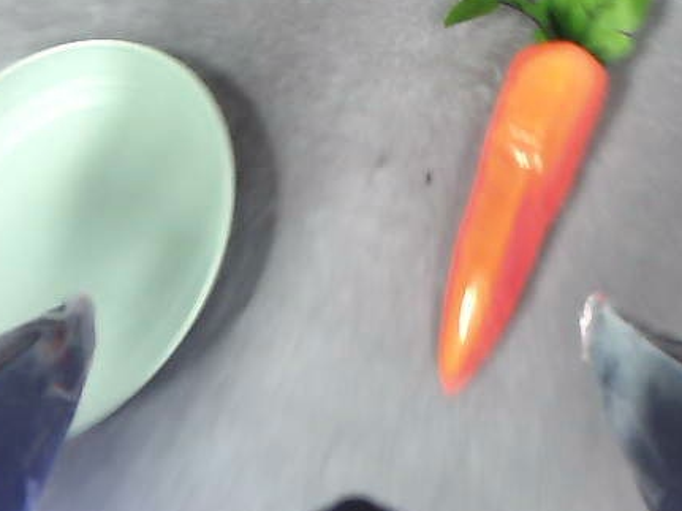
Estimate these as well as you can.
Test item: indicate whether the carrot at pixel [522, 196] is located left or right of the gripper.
Right.

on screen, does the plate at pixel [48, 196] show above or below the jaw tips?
Above.

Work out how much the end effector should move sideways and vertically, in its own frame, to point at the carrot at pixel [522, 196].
Right: 6.8 cm / down: 3.3 cm.

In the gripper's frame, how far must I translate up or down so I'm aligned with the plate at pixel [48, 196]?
Down: 7.3 cm.

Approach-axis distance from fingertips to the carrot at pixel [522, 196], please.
13.5 cm.

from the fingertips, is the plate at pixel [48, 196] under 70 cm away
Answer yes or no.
Yes.

